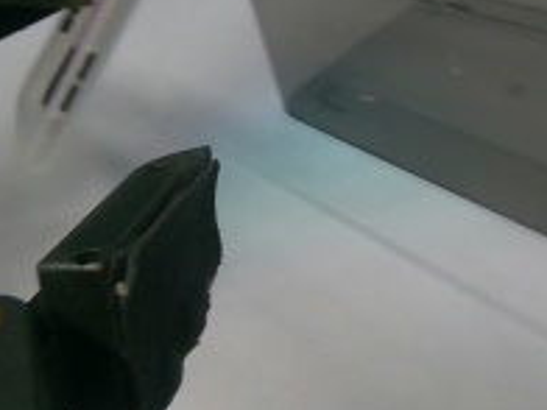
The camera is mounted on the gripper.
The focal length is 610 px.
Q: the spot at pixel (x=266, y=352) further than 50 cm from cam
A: no
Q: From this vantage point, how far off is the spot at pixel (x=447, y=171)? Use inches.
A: From the lens, the spot at pixel (x=447, y=171) is about 10.4 in away.
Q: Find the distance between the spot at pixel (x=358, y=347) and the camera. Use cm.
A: From where the picture was taken, the spot at pixel (x=358, y=347) is about 23.4 cm away.
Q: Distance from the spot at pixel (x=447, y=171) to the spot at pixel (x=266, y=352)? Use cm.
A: The spot at pixel (x=447, y=171) lies at a distance from the spot at pixel (x=266, y=352) of about 11.0 cm.
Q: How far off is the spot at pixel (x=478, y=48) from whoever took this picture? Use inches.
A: From the lens, the spot at pixel (x=478, y=48) is about 8.1 in away.
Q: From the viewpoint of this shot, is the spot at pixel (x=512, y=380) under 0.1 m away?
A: no
